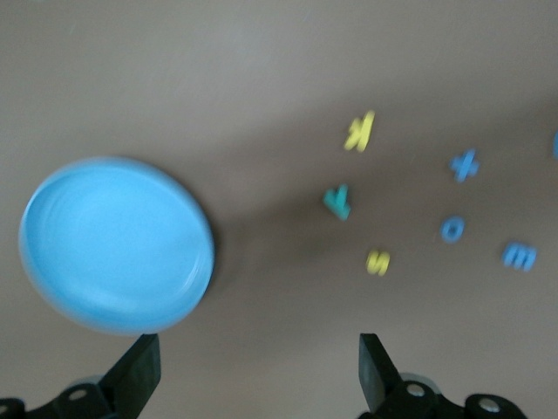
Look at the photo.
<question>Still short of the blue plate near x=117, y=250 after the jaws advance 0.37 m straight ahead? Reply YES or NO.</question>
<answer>NO</answer>
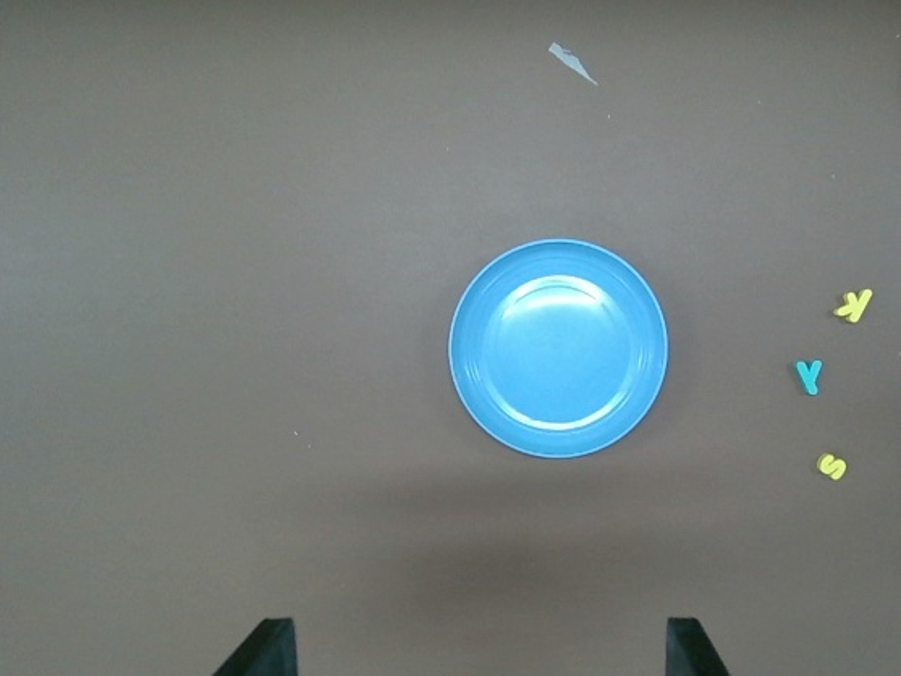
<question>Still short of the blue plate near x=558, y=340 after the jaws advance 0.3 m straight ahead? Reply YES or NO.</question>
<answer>YES</answer>
